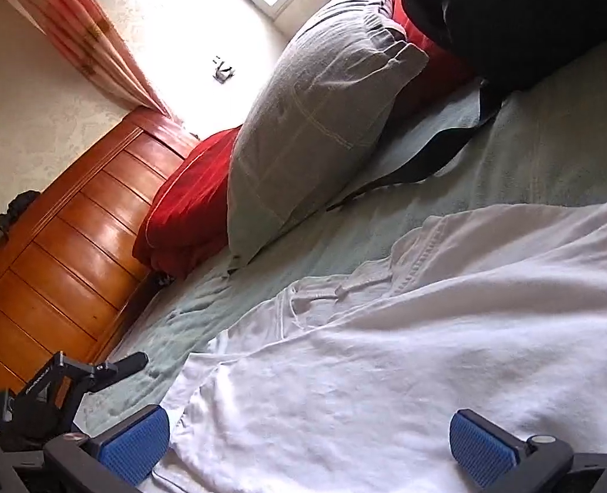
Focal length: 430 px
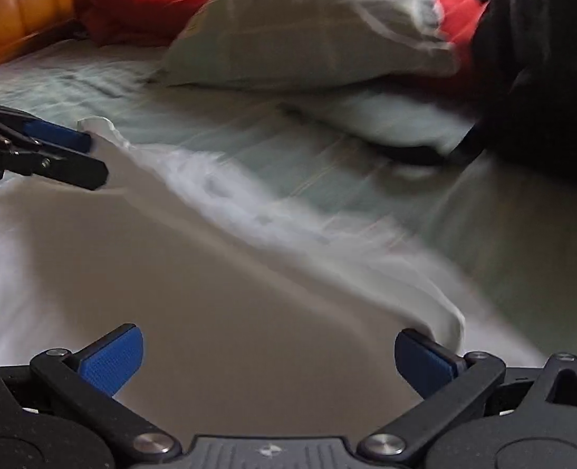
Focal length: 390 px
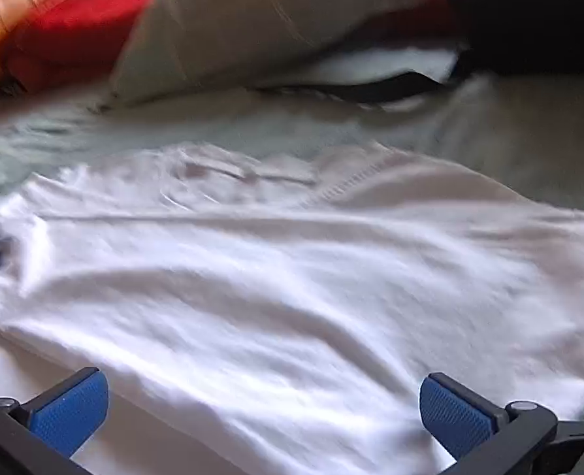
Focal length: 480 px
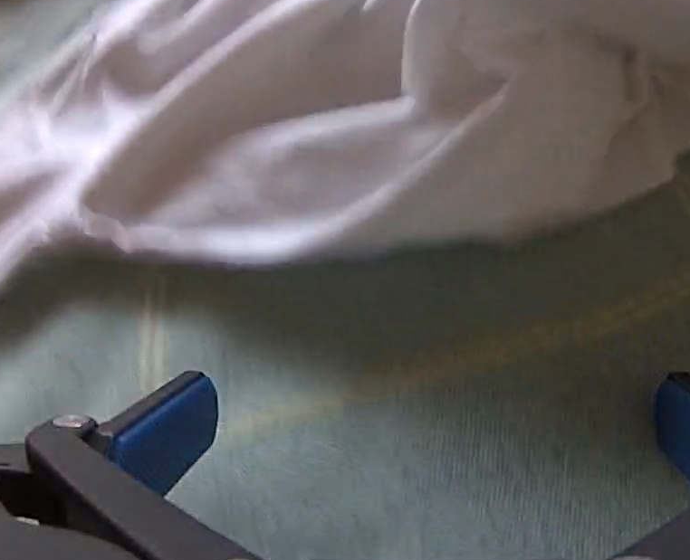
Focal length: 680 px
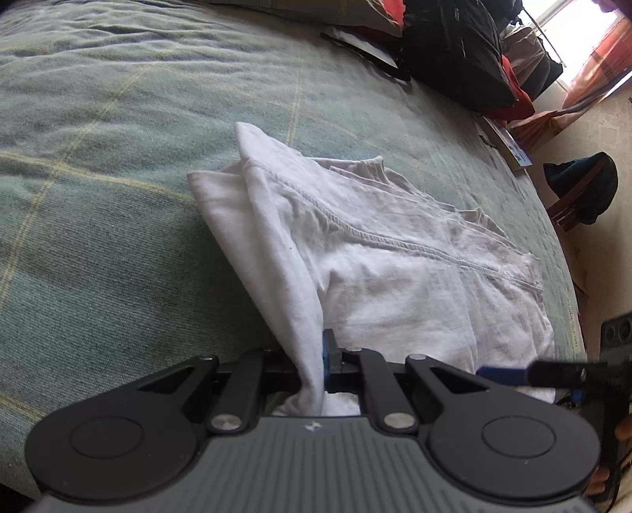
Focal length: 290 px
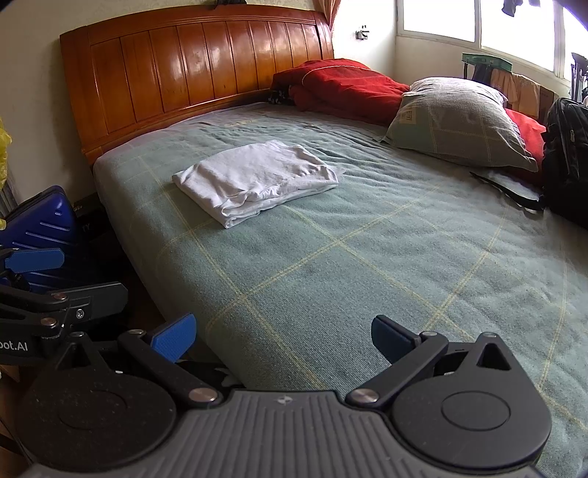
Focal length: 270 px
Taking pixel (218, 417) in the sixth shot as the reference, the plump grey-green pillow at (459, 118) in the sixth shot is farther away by 52 centimetres.
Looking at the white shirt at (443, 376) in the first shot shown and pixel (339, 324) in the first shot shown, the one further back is pixel (339, 324) in the first shot shown.
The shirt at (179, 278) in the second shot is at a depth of 24 centimetres.
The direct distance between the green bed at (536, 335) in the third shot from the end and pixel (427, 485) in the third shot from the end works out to 5 centimetres.
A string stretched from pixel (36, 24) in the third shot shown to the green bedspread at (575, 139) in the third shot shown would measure 104 centimetres.
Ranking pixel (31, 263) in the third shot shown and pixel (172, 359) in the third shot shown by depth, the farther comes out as pixel (31, 263) in the third shot shown.
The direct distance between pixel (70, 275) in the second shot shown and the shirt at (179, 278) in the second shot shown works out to 8 centimetres.
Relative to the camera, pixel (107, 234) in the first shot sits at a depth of 140 centimetres.
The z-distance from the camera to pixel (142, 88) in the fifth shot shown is 19 centimetres.
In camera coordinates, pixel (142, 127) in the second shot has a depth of 43 centimetres.
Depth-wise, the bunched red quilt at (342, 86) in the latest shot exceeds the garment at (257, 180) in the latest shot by 41 centimetres.
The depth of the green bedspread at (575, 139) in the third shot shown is 28 centimetres.
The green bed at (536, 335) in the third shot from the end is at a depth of 17 centimetres.
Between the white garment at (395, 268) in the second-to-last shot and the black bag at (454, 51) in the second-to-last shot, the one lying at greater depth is the black bag.
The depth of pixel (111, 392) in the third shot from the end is 20 centimetres.
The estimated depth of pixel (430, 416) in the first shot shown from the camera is 16 centimetres.
